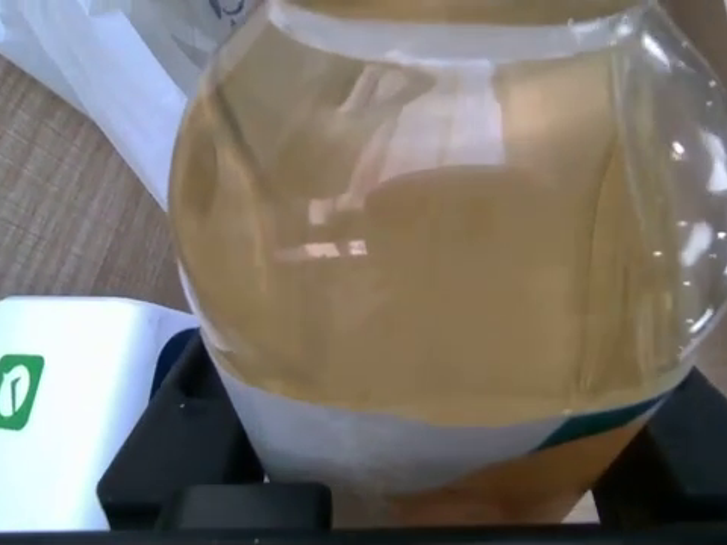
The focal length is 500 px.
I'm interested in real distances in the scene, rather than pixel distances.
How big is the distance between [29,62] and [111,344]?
0.093 meters

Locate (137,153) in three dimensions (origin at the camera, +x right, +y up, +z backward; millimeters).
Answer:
(-60, 32, -129)

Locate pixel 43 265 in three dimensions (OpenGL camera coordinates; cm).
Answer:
(-10.5, 0.2, -16.0)

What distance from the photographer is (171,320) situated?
138 mm

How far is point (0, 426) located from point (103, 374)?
0.101 ft

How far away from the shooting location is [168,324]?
0.450 ft

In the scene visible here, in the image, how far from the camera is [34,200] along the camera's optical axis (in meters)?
0.159

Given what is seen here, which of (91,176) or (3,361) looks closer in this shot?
(3,361)

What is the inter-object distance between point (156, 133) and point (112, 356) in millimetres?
58

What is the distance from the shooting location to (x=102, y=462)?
0.115 meters

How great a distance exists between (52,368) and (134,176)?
0.303 ft

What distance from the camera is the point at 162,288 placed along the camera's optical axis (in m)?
0.200

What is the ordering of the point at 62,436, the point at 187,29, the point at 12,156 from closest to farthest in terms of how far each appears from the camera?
the point at 62,436, the point at 12,156, the point at 187,29

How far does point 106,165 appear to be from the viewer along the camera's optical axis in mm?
182

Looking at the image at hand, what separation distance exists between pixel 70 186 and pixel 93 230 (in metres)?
0.017

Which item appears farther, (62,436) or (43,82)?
(43,82)

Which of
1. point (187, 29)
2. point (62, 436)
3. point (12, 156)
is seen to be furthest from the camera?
point (187, 29)

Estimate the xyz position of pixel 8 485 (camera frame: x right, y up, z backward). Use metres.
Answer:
(-0.083, -0.050, -0.113)

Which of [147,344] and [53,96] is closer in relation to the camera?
[147,344]

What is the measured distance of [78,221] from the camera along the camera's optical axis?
171mm

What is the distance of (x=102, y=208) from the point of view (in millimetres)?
180

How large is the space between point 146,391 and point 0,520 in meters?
0.040

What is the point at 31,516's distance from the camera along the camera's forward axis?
0.351 feet
